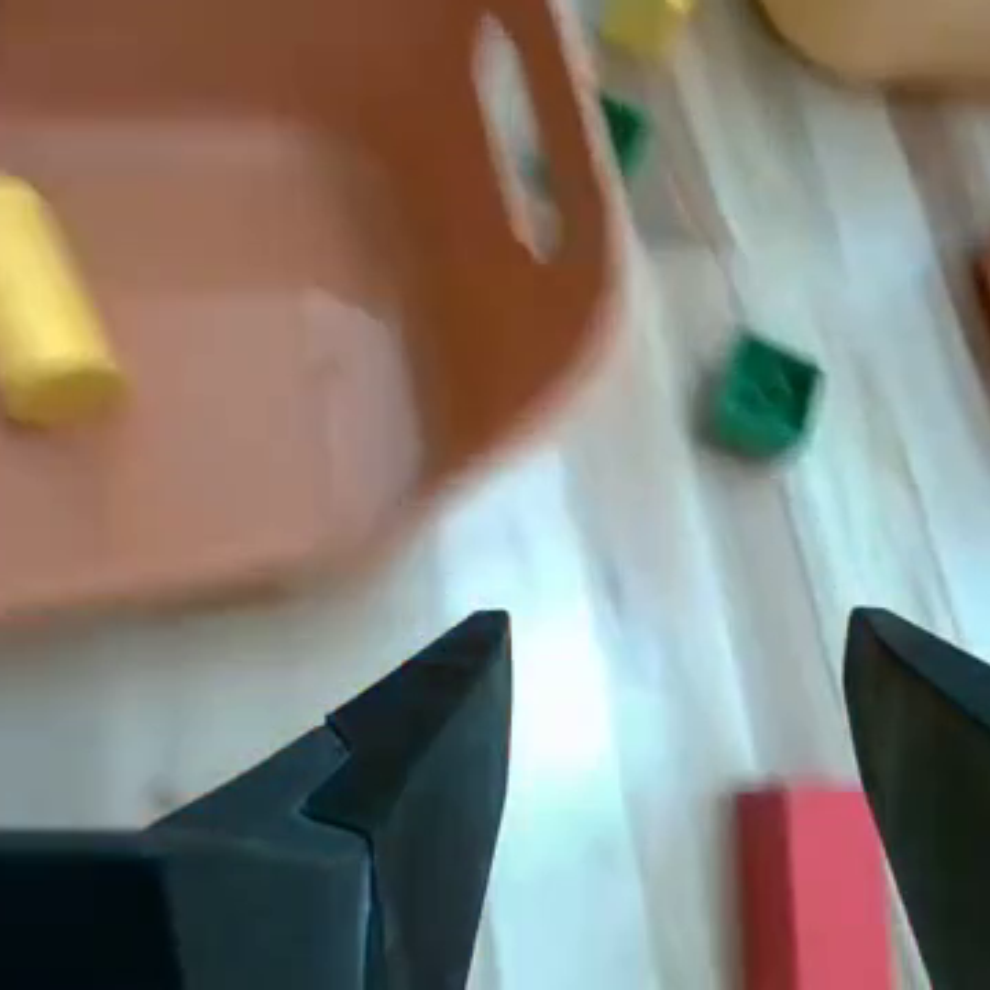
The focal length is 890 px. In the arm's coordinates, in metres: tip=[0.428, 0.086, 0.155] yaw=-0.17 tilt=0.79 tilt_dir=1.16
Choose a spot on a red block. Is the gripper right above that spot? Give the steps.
Red block: pixel (812, 889)
Where the gripper would land: (493, 778)
Offset right in the image: about 0.084 m
Offset up in the image: about -0.029 m
Image right, in the arm's axes = (cos(yaw), sin(yaw)) = (cos(-0.17), sin(-0.17)) = (0.986, -0.169)
Image up, in the arm's axes = (-sin(yaw), cos(yaw)) = (0.169, 0.986)
Move = offset right * image right + offset up * image up = 0.084 * (0.986, -0.169) + (-0.029) * (0.169, 0.986) = (0.078, -0.043) m
New position = tip + move = (0.428, 0.086) + (0.078, -0.043) = (0.506, 0.043) m
Distance to move = sqrt(0.078^2 + (-0.043)^2) = 0.089 m
Lined up (within 0.02 m)? 0.089 >= 0.02, so no
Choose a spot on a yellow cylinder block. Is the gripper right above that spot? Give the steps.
Yellow cylinder block: pixel (6, 265)
Where the gripper would land: (493, 778)
Offset right in the image: about -0.140 m
Offset up in the image: about 0.120 m
Image right, in the arm's axes = (cos(yaw), sin(yaw)) = (cos(-0.17), sin(-0.17)) = (0.986, -0.169)
Image up, in the arm's axes = (-sin(yaw), cos(yaw)) = (0.169, 0.986)
Move = offset right * image right + offset up * image up = -0.140 * (0.986, -0.169) + 0.120 * (0.169, 0.986) = (-0.118, 0.142) m
New position = tip + move = (0.428, 0.086) + (-0.118, 0.142) = (0.310, 0.228) m
Distance to move = sqrt((-0.118)^2 + 0.142^2) = 0.185 m
Lined up (within 0.02 m)? 0.185 >= 0.02, so no
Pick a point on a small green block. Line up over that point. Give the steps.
Small green block: pixel (771, 383)
Where the gripper would land: (493, 778)
Offset right in the image: about 0.085 m
Offset up in the image: about 0.128 m
Image right, in the arm's axes = (cos(yaw), sin(yaw)) = (cos(-0.17), sin(-0.17)) = (0.986, -0.169)
Image up, in the arm's axes = (-sin(yaw), cos(yaw)) = (0.169, 0.986)
Move = offset right * image right + offset up * image up = 0.085 * (0.986, -0.169) + 0.128 * (0.169, 0.986) = (0.105, 0.112) m
New position = tip + move = (0.428, 0.086) + (0.105, 0.112) = (0.533, 0.198) m
Distance to move = sqrt(0.105^2 + 0.112^2) = 0.154 m
Lined up already (within 0.02 m)? 0.154 >= 0.02, so no
